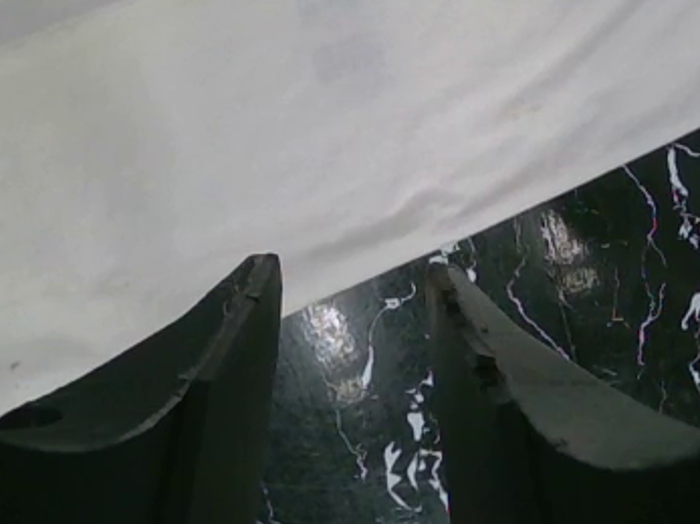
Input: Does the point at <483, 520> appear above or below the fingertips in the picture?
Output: In the picture, the point at <483, 520> is below the fingertips.
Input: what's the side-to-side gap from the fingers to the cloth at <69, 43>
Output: Close to 4.2 inches to the left.
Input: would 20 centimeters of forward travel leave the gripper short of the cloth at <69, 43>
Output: No.
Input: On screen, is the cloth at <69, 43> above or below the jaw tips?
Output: In the photo, the cloth at <69, 43> is above the jaw tips.
